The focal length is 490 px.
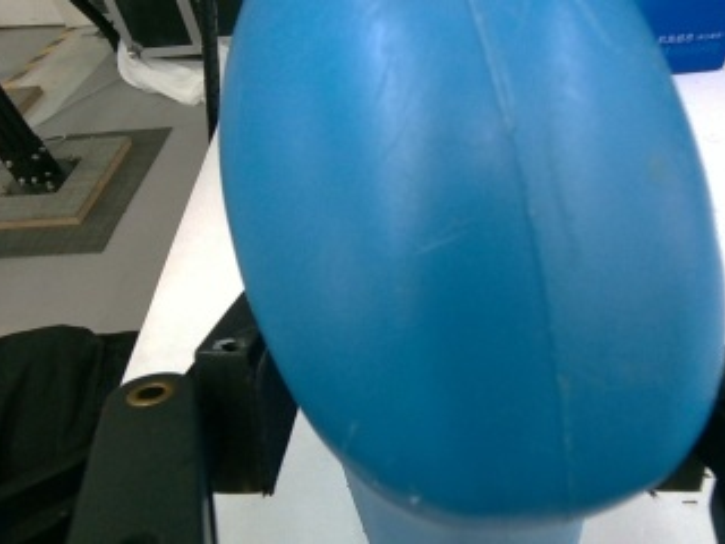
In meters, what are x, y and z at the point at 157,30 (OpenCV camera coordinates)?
(-0.756, -0.895, 1.868)

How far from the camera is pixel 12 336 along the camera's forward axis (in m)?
0.377

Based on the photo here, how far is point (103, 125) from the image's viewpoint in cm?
181.4

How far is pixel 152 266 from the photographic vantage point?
1.283 metres

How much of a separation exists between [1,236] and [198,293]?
4.931ft

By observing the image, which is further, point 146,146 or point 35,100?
point 35,100

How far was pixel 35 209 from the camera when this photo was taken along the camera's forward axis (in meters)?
1.461

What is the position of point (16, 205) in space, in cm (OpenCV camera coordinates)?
(-99.9, -19.4, 148.9)

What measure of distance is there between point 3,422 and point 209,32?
0.297 m

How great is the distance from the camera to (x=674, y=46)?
0.342m

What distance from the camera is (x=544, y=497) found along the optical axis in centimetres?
5.3

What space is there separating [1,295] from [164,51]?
1.120m

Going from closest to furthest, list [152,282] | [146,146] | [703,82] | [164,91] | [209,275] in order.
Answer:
[209,275]
[703,82]
[152,282]
[146,146]
[164,91]

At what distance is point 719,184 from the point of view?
0.885 ft

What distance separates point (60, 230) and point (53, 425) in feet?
4.187

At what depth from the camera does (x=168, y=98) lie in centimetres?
191.1

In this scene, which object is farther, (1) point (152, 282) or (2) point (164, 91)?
(2) point (164, 91)

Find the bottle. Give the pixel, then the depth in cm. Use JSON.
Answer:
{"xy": [472, 248], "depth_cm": 4.8}
